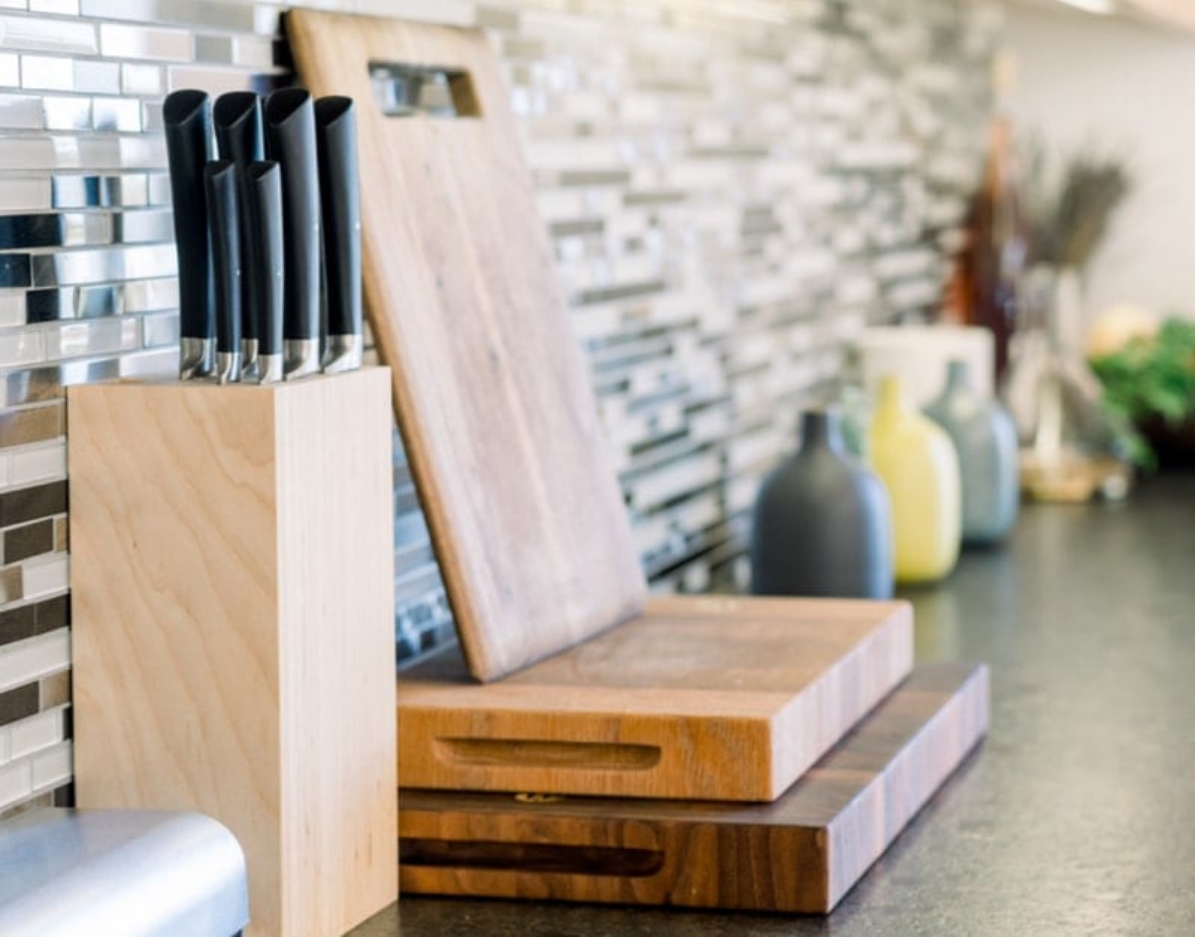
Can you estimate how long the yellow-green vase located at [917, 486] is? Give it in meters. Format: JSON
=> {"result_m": 0.16}
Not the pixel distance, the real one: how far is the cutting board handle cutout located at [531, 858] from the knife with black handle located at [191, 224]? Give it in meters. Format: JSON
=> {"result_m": 0.36}
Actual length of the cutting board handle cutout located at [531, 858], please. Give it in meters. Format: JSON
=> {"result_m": 0.13}
